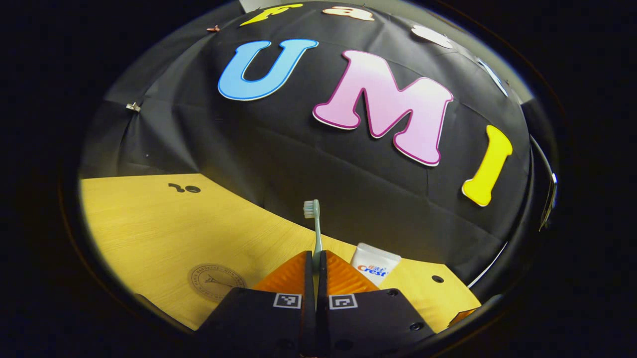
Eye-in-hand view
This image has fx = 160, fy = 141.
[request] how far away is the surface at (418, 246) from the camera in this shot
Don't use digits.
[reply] Thirty-nine centimetres
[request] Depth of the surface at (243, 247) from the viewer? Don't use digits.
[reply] Twenty-eight centimetres
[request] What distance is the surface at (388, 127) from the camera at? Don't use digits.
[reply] Thirty-four centimetres
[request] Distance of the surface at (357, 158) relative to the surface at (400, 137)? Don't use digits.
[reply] Thirteen centimetres
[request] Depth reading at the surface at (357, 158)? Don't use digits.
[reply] Thirty-eight centimetres
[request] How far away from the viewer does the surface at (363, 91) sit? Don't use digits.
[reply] Thirty-two centimetres
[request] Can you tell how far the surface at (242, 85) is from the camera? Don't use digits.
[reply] Thirty-six centimetres
